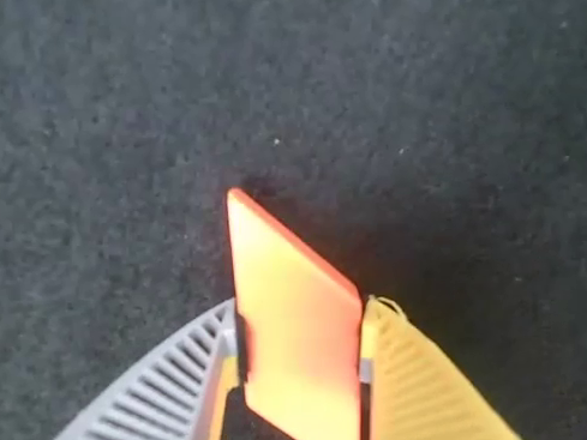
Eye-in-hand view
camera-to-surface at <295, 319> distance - 10.6 cm.
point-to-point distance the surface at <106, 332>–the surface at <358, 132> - 6.3 cm.
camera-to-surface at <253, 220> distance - 10.0 cm.
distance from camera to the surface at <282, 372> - 11.2 cm.
